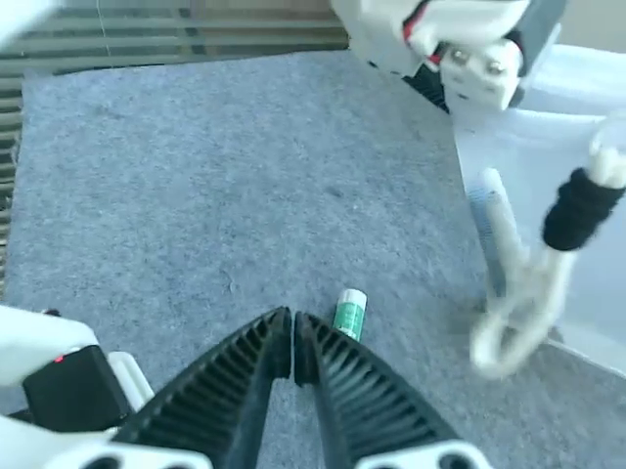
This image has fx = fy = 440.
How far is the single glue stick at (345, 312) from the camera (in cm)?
28.4
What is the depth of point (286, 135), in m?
0.45
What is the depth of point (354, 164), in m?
0.42
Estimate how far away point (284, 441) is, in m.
0.25
